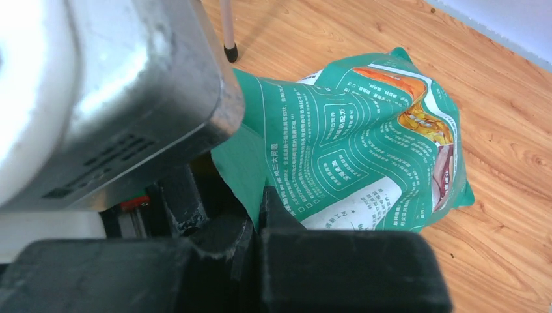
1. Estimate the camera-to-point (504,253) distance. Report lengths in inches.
15.5 in
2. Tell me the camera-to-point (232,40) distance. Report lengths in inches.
14.7 in
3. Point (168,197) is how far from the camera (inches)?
3.5 in
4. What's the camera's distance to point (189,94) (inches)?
2.0 in
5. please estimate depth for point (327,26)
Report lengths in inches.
17.1 in
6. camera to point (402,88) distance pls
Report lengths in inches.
8.6 in
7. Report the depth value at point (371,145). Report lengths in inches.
7.9 in
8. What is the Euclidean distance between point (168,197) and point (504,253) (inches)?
19.3 in
